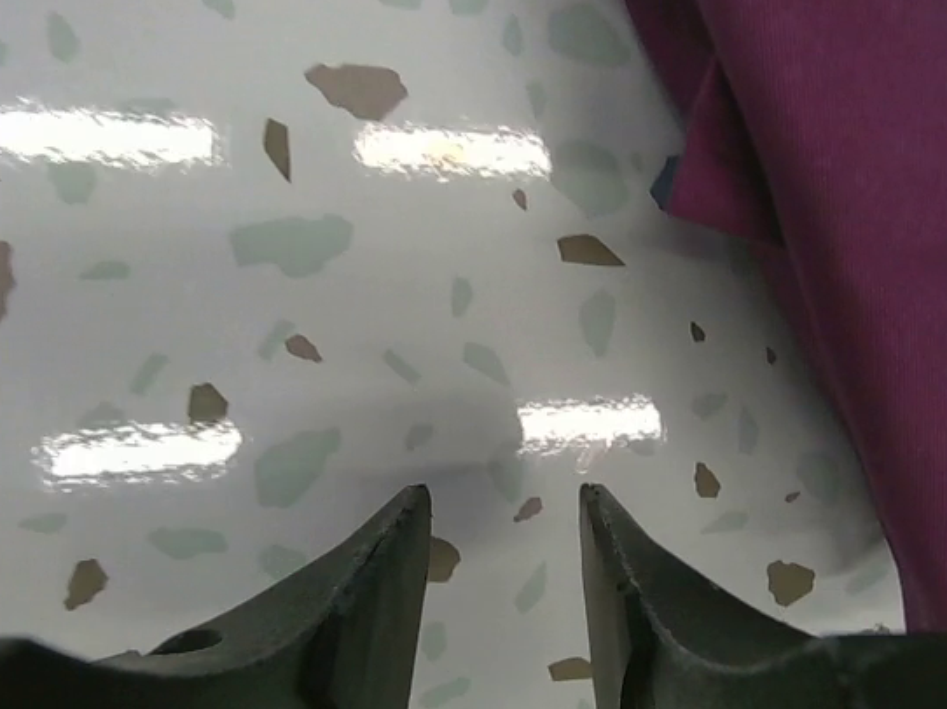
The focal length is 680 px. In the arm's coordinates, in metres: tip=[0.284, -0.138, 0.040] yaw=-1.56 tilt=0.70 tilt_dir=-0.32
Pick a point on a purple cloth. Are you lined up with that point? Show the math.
Purple cloth: pixel (888, 110)
Where the gripper would land if it went straight down: (481, 457)
Gap right in the picture ≈ 0.065 m
Gap up in the picture ≈ 0.077 m
Picture right, in the arm's axes = (cos(yaw), sin(yaw)) = (cos(-1.56), sin(-1.56)) = (0.011, -1.000)
Picture up, in the arm's axes = (-sin(yaw), cos(yaw)) = (1.000, 0.011)
Move = gap right · picture right + gap up · picture up = 0.065 · (0.011, -1.000) + 0.077 · (1.000, 0.011) = (0.078, -0.064) m
Target = tip + move = (0.284, -0.138) + (0.078, -0.064) = (0.362, -0.202) m
Distance to move = √(0.078² + (-0.064)²) = 0.101 m
Lined up (within 0.02 m)? 0.101 ≥ 0.02, so no
